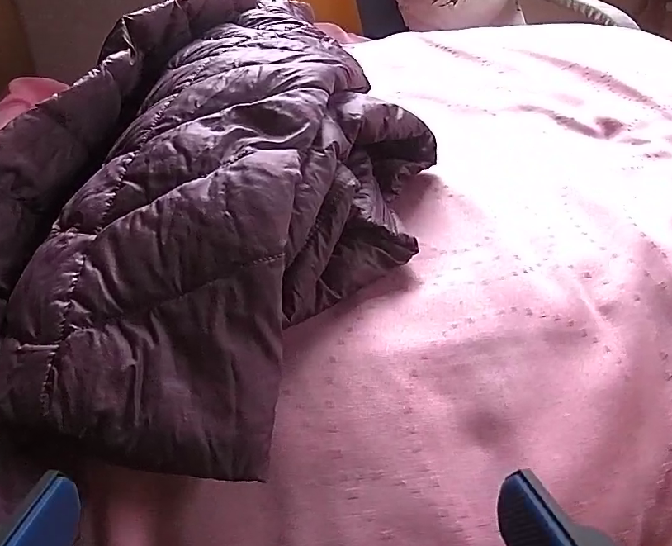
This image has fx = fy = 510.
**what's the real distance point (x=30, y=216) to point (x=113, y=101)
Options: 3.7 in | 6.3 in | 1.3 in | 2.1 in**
3.7 in

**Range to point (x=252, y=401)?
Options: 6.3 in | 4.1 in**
6.3 in

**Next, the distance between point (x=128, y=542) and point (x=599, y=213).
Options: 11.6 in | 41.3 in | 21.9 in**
11.6 in

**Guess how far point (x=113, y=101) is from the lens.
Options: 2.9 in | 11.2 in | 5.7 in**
11.2 in

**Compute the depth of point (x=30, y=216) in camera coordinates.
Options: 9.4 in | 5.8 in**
9.4 in

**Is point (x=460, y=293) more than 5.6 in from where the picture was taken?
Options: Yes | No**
Yes

